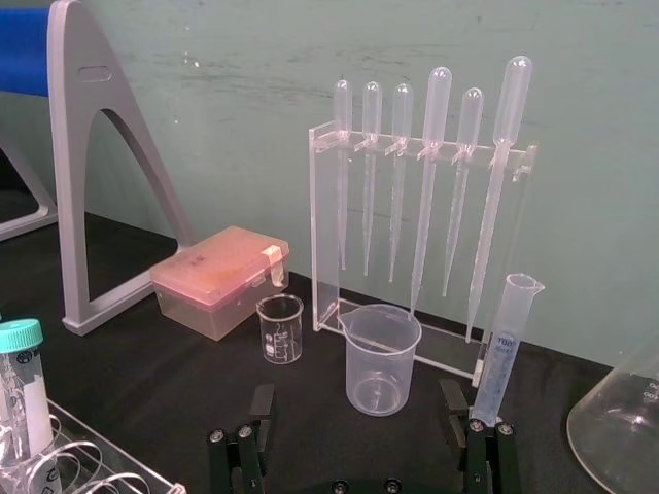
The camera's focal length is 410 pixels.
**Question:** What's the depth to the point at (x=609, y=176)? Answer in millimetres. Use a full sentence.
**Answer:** The point at (x=609, y=176) sits 501 mm from the camera.

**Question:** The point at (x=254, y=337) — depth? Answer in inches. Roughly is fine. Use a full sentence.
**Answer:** The point at (x=254, y=337) is at a depth of 15 in.

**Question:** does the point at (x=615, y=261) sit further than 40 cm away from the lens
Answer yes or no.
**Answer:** Yes

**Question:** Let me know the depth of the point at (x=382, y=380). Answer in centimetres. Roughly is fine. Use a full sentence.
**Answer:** The point at (x=382, y=380) lies at roughly 29 cm from the camera.

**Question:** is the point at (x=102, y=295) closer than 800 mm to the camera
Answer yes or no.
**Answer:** Yes

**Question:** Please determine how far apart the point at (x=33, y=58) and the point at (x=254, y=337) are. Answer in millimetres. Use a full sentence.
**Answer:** The Euclidean distance from the point at (x=33, y=58) to the point at (x=254, y=337) measures 306 mm.

